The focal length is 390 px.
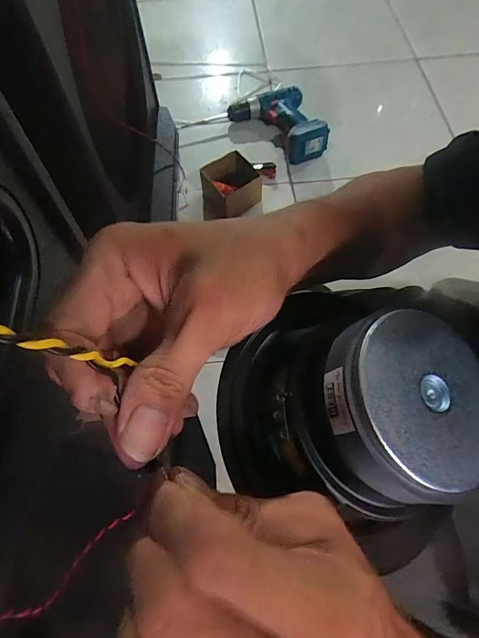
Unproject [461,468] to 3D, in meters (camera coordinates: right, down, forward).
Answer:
(0.103, 0.069, 0.182)

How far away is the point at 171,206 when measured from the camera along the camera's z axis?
83.9 centimetres

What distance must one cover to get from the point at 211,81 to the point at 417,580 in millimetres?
1173

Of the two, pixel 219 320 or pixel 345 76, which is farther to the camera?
pixel 345 76

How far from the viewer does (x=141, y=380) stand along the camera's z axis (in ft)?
0.463

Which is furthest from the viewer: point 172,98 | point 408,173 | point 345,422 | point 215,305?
point 172,98

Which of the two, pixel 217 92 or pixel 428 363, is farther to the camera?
pixel 217 92

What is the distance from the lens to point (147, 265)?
0.150 metres

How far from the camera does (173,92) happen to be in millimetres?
1008

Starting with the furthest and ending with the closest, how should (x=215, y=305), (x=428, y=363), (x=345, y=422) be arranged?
(x=428, y=363) > (x=345, y=422) > (x=215, y=305)

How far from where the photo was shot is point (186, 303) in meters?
0.143

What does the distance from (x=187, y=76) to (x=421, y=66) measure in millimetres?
643

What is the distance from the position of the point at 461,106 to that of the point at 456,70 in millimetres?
92

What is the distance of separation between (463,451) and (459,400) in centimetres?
2.5

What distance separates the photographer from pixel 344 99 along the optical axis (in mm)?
1027

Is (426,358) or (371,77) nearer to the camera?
(426,358)

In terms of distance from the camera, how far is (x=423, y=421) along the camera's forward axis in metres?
0.185

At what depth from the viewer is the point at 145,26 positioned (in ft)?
4.591

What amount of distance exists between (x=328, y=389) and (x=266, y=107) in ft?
3.095

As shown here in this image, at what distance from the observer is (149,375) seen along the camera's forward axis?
0.141 metres

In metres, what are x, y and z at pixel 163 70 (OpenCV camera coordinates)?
(-0.209, -0.684, 1.076)

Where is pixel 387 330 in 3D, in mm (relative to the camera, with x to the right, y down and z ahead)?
(75, 6, 197)

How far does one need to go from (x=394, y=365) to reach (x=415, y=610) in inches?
6.29
